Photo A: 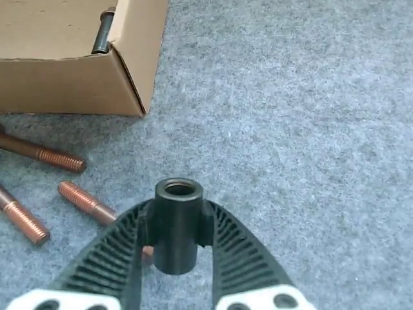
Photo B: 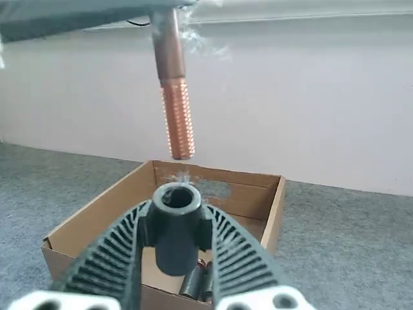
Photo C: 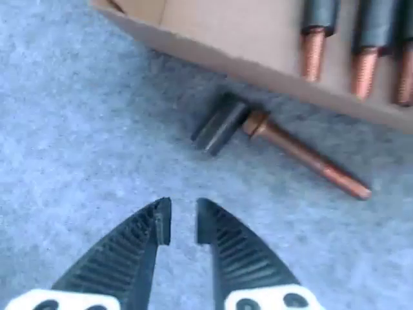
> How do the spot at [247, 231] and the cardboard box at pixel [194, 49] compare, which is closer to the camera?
The spot at [247, 231].
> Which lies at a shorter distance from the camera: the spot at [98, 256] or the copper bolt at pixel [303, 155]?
The spot at [98, 256].
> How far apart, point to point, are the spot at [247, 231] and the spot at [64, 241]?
Around 15.6cm.
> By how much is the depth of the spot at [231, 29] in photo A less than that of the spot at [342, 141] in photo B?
18.9cm.
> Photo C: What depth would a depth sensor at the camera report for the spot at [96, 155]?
Around 20.3cm.
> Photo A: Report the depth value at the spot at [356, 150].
Around 18.1cm.
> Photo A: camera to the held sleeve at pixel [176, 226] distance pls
Around 11.3cm.
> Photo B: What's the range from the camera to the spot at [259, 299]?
Around 7.2cm.
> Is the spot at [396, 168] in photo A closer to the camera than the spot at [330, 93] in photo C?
No.
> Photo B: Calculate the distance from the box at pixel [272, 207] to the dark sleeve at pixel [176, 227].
Around 19.2cm.
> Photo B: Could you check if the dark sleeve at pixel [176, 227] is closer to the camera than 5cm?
No.
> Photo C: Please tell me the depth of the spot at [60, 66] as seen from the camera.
Around 21.6cm.
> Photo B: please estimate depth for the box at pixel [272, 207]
Around 28.3cm.
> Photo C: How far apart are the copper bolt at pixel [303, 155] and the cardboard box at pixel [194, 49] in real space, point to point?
Around 8.0cm.
